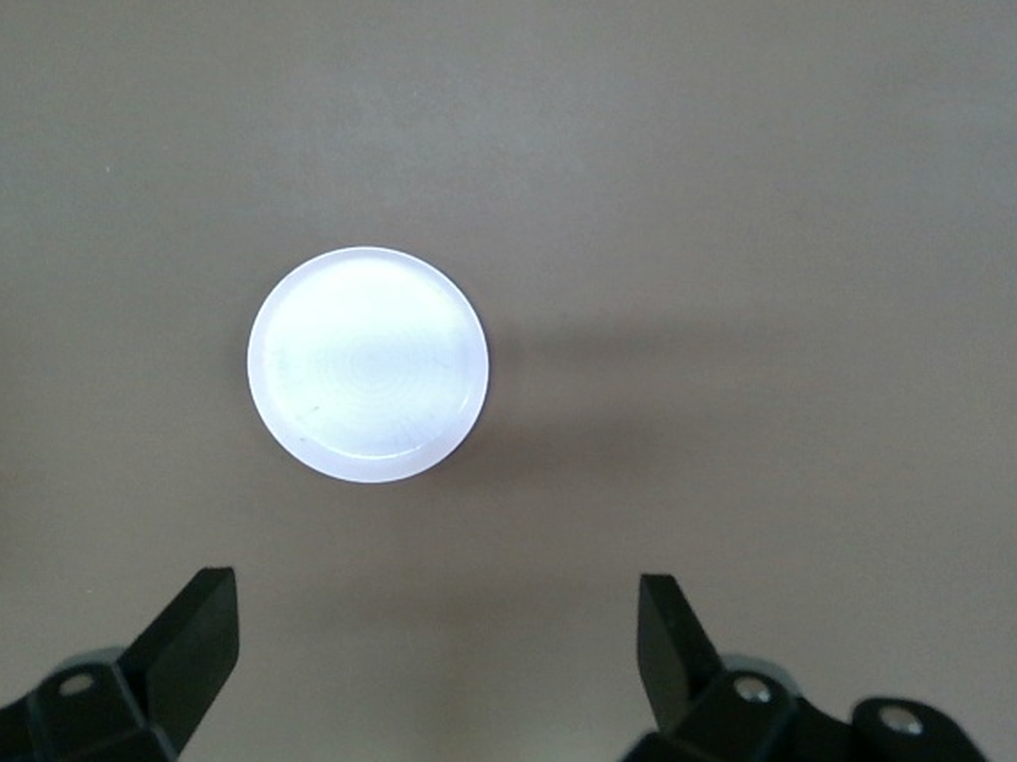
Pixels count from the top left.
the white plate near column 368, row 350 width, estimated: 18 cm.
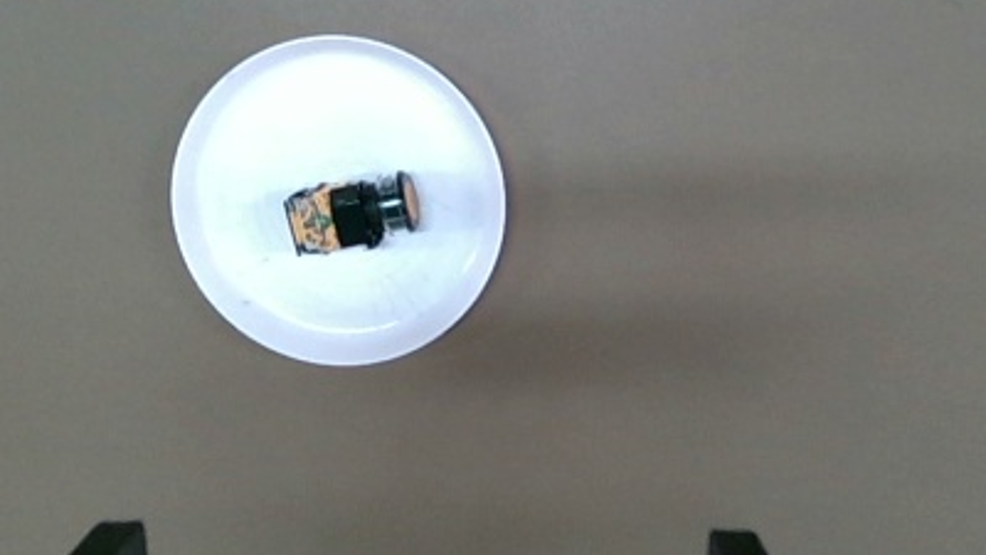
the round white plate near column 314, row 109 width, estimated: 18 cm.
